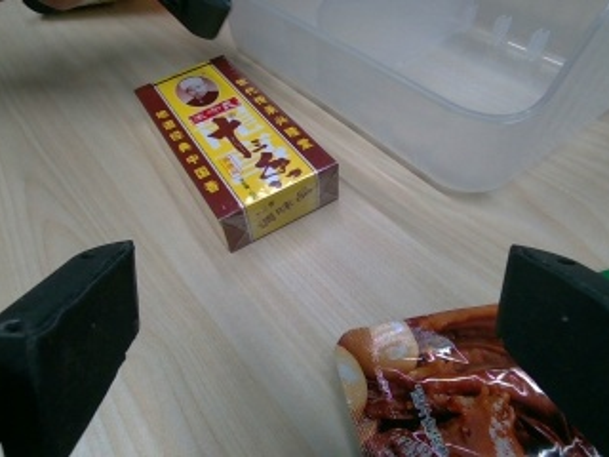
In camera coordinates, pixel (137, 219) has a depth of 0.199 metres.
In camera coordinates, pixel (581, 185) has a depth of 0.199 metres.
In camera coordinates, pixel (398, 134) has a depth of 0.195 metres.
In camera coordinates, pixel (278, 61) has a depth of 0.250 metres.
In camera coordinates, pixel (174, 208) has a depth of 0.202 metres.
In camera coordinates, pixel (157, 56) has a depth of 0.300 metres.
